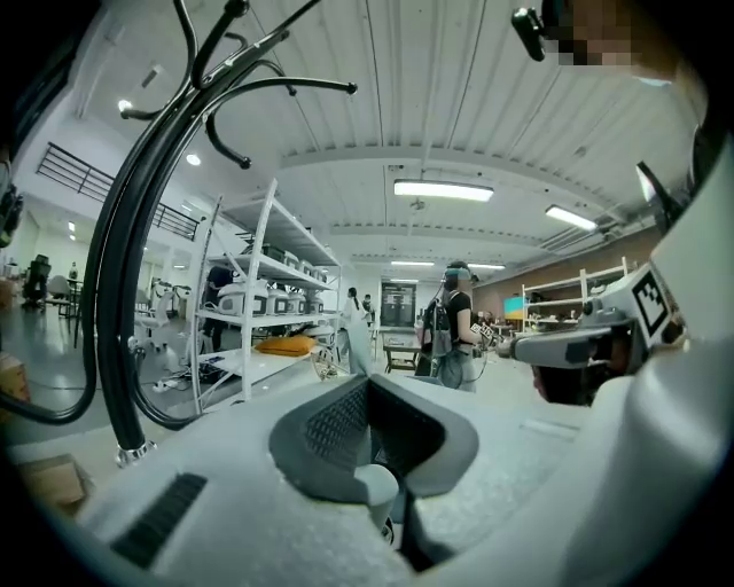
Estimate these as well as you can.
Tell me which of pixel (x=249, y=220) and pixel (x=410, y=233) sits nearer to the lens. pixel (x=249, y=220)
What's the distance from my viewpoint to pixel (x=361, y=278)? 16 ft
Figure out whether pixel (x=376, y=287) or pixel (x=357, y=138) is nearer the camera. pixel (x=357, y=138)
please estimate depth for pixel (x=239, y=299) 3 ft
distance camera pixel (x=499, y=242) 11 ft
